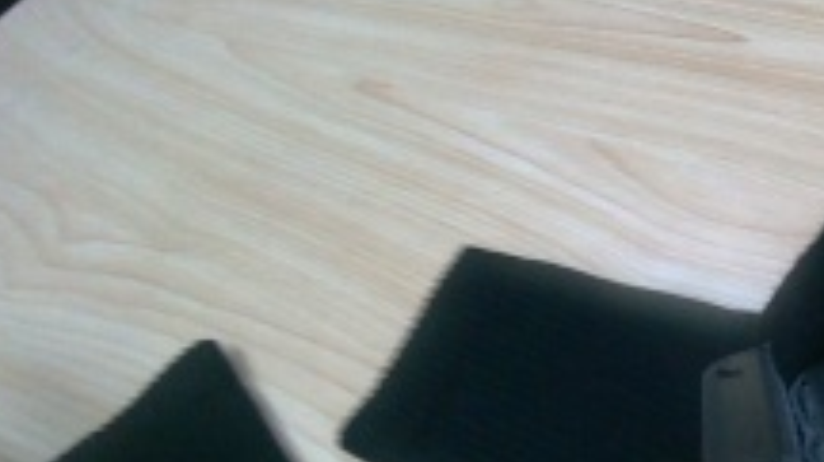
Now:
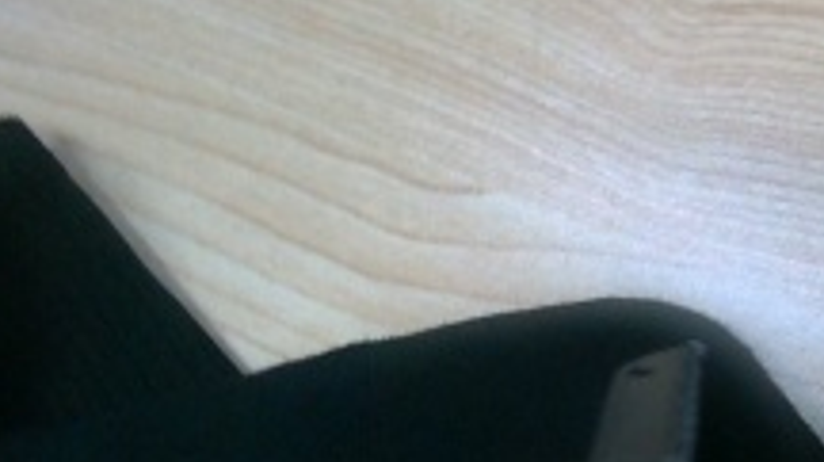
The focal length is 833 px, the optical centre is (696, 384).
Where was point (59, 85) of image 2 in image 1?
[227, 322]
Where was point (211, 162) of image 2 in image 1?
[321, 383]
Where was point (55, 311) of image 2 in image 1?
out of view
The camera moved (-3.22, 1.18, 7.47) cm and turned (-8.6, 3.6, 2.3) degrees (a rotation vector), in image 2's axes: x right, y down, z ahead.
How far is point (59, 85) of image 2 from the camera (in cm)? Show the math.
Match in image 1: (227, 322)
Lens distortion: too large to triangulate
Estimated depth ~ 17.8 cm
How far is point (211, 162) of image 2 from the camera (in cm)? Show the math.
Match in image 1: (321, 383)
Lens distortion: small
Corrected for the turn = (321, 383) rotated by (8.6, -3.6, -2.3) degrees = (249, 272)
Parallax in y = 272 - 162 = 110 px
Pixels from centre = 272 - 384 = -112 px
Depth = (focal length * move down - pixels from centre * move ahead) / parallax = (833 * 1.18 - (-112) * 7.47) / 110 = (982.94 - (-836.64)) / 110 = 1819.58 / 110 = 16.5 cm
